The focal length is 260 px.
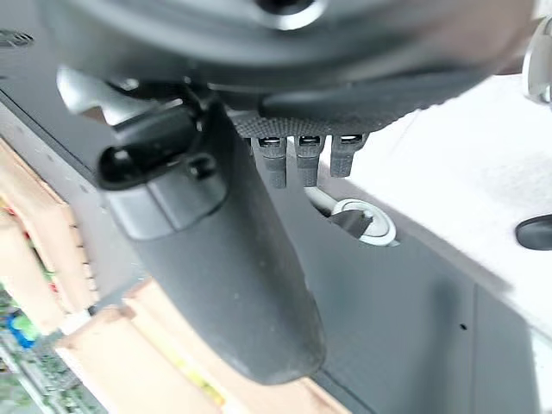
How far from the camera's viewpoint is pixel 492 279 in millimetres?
533

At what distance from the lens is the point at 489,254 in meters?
0.517

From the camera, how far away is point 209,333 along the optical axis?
2.89 inches

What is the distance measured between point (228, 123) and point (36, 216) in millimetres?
600

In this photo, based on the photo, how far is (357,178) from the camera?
58.3 cm

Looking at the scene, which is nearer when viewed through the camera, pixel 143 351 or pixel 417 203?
pixel 143 351

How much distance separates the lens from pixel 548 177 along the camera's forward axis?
42.0 cm

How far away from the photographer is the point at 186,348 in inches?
12.50

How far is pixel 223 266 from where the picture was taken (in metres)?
0.063

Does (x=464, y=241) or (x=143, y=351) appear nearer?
(x=143, y=351)

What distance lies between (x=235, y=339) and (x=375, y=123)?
0.075m

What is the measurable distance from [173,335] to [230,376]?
0.086 m

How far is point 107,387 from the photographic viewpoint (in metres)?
0.279

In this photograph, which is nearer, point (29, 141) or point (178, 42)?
point (178, 42)

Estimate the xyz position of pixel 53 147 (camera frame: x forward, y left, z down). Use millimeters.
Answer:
(451, 385, -120)

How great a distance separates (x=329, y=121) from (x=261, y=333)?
0.207 ft

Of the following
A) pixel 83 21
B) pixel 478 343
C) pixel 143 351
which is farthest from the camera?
pixel 478 343

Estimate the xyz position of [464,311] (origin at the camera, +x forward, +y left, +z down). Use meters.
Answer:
(0.472, -0.343, 0.173)

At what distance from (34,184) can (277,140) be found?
2.004ft

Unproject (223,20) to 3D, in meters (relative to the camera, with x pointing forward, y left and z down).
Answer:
(0.040, 0.008, -0.030)

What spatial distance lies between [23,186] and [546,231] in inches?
38.65

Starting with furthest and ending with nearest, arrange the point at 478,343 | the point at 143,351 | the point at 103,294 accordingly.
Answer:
1. the point at 103,294
2. the point at 478,343
3. the point at 143,351

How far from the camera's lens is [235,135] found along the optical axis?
0.063 m
